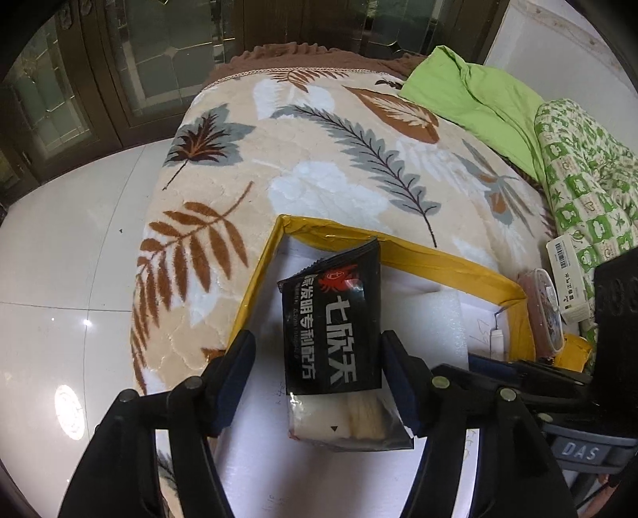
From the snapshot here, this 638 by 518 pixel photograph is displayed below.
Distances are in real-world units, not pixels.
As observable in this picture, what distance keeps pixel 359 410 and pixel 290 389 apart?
0.038 m

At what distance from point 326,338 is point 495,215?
266 millimetres

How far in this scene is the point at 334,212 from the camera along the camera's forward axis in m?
0.208

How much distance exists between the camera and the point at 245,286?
0.172 meters

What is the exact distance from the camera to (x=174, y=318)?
16.2cm

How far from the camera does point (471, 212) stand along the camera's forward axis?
0.233 metres

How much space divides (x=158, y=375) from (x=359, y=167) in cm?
26.5

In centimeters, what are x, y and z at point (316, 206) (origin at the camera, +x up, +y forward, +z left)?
(5.4, 20.8, 0.0)

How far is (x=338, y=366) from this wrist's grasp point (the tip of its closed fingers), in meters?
0.024

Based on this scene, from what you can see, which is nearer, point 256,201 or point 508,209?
point 256,201

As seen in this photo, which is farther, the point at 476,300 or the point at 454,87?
the point at 454,87

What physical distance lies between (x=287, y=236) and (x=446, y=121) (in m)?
0.355

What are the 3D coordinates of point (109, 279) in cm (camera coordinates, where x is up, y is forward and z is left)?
(-3.6, 57.8, 66.8)

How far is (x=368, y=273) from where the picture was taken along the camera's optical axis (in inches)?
4.91

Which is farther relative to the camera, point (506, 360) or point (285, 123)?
point (285, 123)

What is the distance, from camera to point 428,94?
334 millimetres

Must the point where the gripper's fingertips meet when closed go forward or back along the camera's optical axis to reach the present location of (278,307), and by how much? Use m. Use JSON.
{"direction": "forward", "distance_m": 0.036}

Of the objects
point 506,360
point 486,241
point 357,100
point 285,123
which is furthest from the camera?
point 357,100

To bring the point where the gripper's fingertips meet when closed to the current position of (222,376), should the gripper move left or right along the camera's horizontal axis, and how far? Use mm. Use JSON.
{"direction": "left", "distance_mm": 36}

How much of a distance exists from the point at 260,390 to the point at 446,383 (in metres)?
0.113

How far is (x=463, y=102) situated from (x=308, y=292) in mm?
484

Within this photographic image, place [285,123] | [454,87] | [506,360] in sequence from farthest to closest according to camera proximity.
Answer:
[454,87] → [285,123] → [506,360]

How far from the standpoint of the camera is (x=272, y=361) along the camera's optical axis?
150mm

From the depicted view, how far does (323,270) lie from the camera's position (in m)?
0.136

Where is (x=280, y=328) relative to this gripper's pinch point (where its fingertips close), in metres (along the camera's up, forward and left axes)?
(-0.005, 0.030, 0.025)

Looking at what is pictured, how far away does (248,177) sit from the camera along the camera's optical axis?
0.214 m

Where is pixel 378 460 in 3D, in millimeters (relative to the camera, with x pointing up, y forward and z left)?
(-134, 129, -42)
